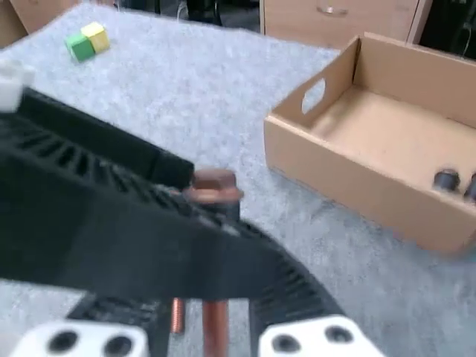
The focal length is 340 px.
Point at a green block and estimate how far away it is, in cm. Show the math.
Pixel: (78, 44)
Edges: (70, 51), (90, 41)
Size in pixels = √((90 - 70)² + (51 - 41)²) = 22 px
Physical size ≈ 3.6 cm
Depth = focal length × physical size / size in pixels = 340 × 3.6 / 22 = 55.6 cm
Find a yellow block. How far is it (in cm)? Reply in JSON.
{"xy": [93, 31], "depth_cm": 57.0}
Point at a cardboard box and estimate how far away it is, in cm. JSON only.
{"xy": [392, 120], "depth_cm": 36.7}
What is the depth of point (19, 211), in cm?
5.9
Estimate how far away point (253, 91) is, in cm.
43.4
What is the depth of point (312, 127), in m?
0.381
